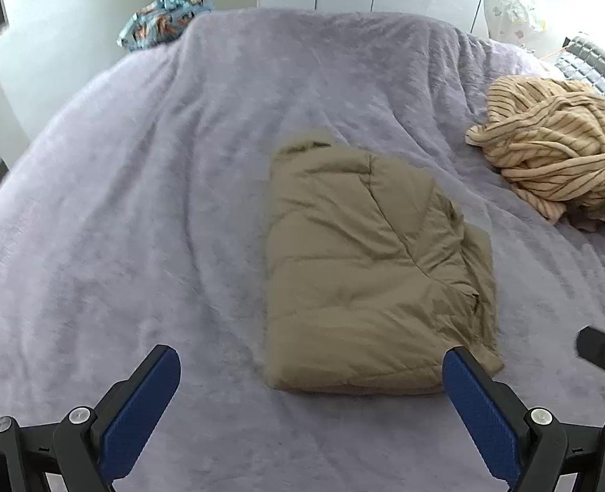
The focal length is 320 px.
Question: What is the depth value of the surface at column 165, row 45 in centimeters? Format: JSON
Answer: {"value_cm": 93.6}

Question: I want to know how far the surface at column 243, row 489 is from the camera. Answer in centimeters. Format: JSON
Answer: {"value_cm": 26.2}

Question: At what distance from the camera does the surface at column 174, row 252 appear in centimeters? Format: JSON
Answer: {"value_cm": 41.9}

